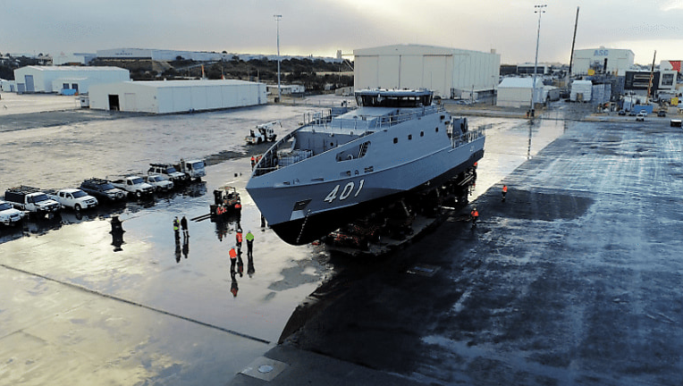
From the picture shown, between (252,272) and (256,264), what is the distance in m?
1.01

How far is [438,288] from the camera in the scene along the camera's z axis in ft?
60.3

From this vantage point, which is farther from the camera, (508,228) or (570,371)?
(508,228)

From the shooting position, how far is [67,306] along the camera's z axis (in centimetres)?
1679

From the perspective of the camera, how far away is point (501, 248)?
892 inches

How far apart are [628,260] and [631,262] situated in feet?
0.68

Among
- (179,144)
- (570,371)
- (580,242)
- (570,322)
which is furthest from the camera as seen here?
(179,144)

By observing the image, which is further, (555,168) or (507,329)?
(555,168)

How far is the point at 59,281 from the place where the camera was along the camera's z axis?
61.3ft

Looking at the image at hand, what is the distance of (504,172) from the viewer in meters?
39.7

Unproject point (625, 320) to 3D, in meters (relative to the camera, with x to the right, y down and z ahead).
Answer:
(9.27, 4.16, 15.99)

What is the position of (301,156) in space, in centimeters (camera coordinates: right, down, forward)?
(-188, -171, 2295)

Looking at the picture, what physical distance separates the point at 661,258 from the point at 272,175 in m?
17.2

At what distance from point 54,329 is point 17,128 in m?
59.2

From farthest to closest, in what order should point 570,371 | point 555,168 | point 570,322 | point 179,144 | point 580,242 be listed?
1. point 179,144
2. point 555,168
3. point 580,242
4. point 570,322
5. point 570,371

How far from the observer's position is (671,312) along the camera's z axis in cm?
1648

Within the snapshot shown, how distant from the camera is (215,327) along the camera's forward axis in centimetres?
1540

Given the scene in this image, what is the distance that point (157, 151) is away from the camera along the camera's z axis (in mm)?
46601

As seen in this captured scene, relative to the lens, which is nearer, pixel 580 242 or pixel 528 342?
pixel 528 342

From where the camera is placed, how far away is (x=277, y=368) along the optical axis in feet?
43.6

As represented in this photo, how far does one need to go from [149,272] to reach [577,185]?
96.2ft

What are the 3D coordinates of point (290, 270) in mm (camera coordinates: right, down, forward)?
(-2114, 3175, 20080)

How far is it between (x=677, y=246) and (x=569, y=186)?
12.4 meters
